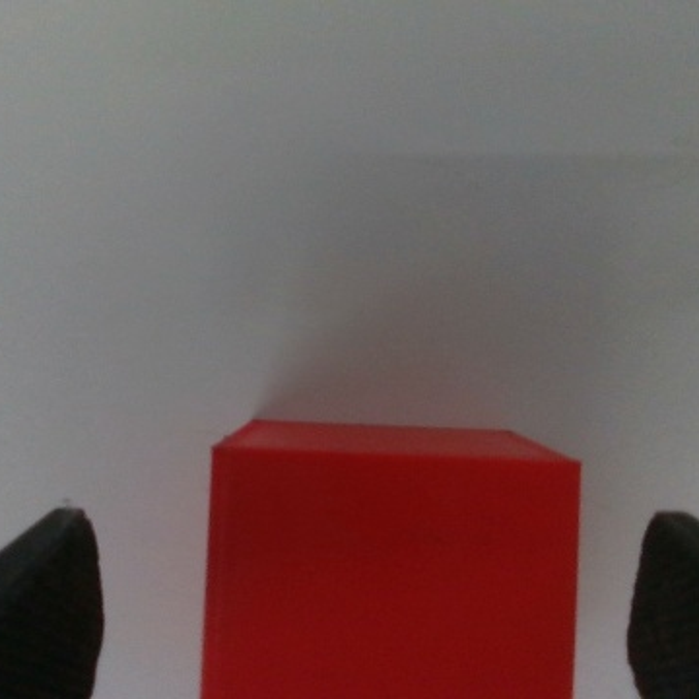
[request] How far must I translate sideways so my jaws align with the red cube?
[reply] 0.4 centimetres to the right
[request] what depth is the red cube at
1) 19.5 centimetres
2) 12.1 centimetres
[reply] 2
